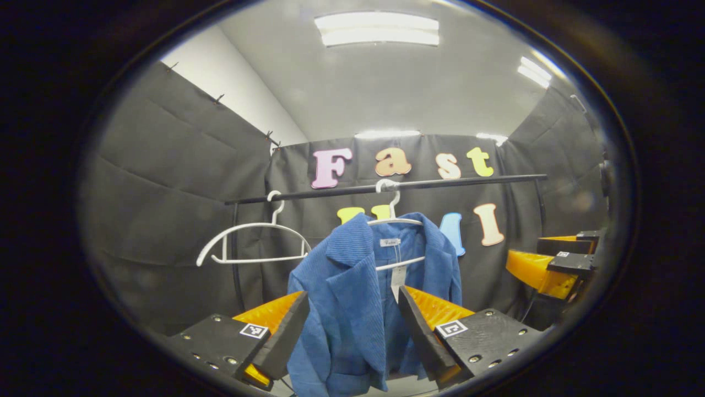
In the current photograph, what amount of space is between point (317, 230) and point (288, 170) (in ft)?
1.918

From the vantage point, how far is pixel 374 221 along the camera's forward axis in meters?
0.343

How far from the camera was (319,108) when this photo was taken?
2.422 metres

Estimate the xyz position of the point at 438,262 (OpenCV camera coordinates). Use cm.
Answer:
(20.1, 16.5, 35.3)

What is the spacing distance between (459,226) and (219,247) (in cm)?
139.0

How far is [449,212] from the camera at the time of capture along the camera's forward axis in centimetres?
94.1

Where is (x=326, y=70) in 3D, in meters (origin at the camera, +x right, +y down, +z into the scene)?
(-0.336, -1.933, 1.694)

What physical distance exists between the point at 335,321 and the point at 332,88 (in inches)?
106.68

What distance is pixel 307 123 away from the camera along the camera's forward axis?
2755mm

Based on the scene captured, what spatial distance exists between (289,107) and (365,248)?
293.9 centimetres

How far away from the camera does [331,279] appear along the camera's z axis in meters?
0.252

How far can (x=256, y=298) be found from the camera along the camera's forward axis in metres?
0.833

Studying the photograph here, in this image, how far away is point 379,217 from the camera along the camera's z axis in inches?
41.12

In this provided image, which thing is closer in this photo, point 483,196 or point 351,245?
point 351,245

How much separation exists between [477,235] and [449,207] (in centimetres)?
27.3

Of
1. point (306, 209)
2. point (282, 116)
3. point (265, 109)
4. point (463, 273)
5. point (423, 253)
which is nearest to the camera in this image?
point (423, 253)

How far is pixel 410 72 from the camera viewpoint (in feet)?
5.152

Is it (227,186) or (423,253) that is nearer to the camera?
(423,253)

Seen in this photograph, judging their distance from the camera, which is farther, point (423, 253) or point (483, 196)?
point (483, 196)

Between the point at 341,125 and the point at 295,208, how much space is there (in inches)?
89.31

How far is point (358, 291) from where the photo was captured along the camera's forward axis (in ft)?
0.802

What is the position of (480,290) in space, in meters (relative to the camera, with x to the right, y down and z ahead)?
(0.784, 0.625, 0.715)

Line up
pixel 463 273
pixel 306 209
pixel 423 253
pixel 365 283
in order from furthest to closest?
1. pixel 306 209
2. pixel 463 273
3. pixel 423 253
4. pixel 365 283
